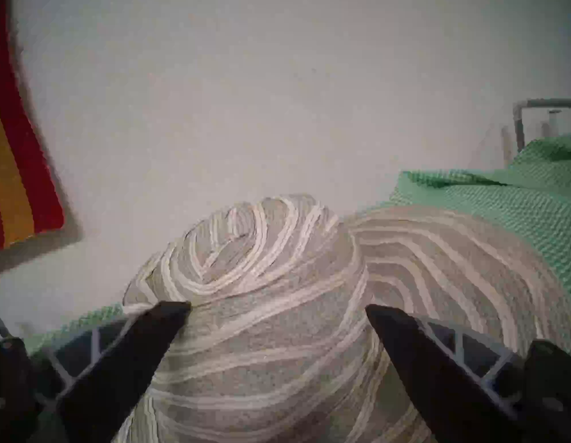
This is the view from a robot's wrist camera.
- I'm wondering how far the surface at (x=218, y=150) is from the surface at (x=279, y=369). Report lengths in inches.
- 11.7 inches
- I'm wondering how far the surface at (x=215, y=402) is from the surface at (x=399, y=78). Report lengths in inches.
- 17.7 inches
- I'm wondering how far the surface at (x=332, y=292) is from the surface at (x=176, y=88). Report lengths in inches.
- 12.5 inches
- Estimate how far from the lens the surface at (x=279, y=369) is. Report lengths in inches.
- 4.5 inches
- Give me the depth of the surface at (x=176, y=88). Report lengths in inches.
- 12.9 inches
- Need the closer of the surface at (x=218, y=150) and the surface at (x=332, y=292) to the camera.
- The surface at (x=332, y=292)
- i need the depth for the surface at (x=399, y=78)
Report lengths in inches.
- 15.5 inches
